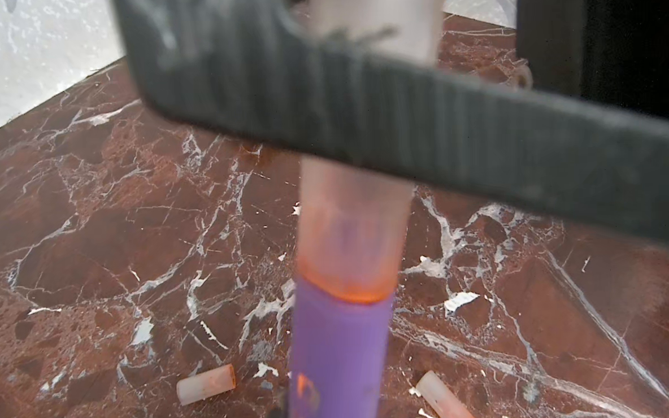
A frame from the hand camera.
### Range to the spot at x=532, y=348? In inches, please. Return JSON.
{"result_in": 10}

### Find the distance between the spot at x=40, y=329 and the camera. In inches, please. Return JSON.
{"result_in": 12}

### Which is the closer of the two, the spot at x=175, y=195 or the spot at x=14, y=401? Return JSON.
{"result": "spot at x=14, y=401"}

### Distance of the spot at x=92, y=291 from camera < 30 inches? Return JSON.
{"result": true}

### Depth reading at the spot at x=474, y=368? In inches, please. Return JSON.
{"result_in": 10}

### depth from camera for the spot at x=81, y=157
In inches, please. Return JSON.
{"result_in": 16}

### Please determine how far apart the spot at x=14, y=401 and the spot at x=81, y=157 are. In inches, please. Return JSON.
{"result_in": 10}

### how far apart the spot at x=92, y=291 and the spot at x=474, y=368
In inches, please. Return JSON.
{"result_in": 12}

